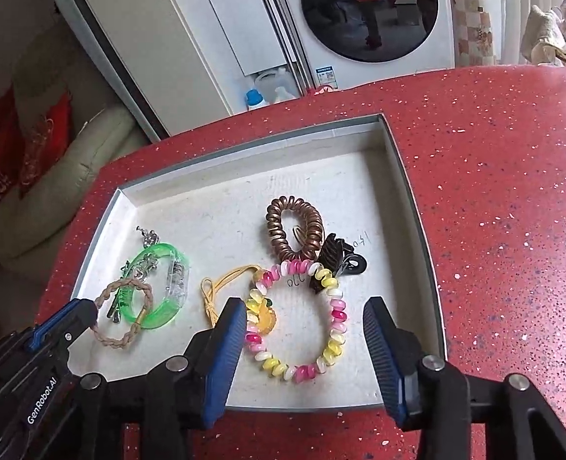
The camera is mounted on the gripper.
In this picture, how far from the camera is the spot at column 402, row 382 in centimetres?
7.0
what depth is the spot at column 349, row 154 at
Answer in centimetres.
25.9
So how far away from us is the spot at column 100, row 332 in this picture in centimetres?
23.8
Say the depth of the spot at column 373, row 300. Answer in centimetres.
11.3
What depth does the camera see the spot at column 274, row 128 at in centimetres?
33.6
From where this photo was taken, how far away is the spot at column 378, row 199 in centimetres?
21.9
